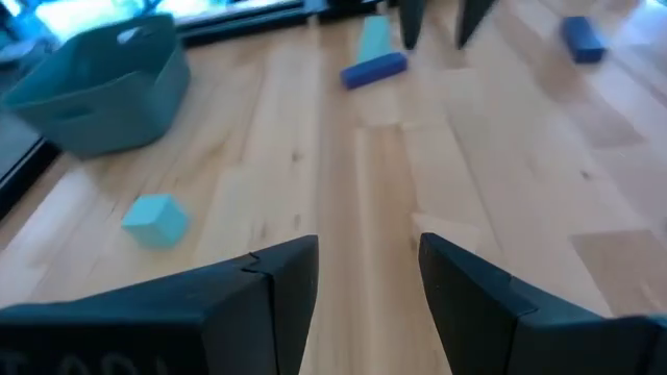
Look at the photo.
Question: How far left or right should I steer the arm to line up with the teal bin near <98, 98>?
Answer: 23.8 cm left

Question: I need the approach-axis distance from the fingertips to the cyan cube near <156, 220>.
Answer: 13.1 cm

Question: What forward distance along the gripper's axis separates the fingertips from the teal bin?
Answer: 23.1 cm

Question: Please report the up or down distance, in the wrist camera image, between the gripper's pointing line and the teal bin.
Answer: 3.0 cm up

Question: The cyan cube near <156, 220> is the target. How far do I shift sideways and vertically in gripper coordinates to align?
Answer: 14.5 cm left, 5.0 cm down

